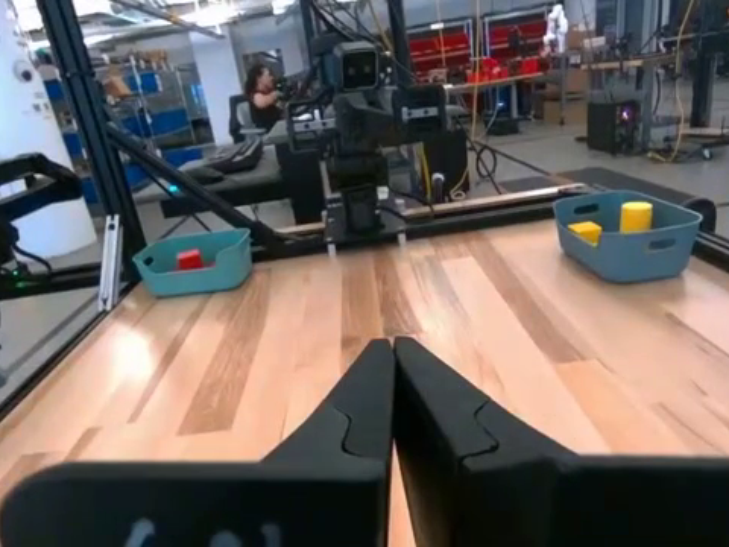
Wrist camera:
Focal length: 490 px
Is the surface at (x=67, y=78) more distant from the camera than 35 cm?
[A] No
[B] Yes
[B] Yes
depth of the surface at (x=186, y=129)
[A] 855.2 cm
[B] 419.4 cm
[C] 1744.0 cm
[B] 419.4 cm
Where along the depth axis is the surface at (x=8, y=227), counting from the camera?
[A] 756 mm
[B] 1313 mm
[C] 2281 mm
[A] 756 mm
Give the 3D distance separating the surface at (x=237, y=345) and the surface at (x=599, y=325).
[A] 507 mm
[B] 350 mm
[B] 350 mm
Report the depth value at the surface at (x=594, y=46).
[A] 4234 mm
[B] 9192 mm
[A] 4234 mm
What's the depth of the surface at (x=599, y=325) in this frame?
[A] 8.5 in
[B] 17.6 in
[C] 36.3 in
[B] 17.6 in
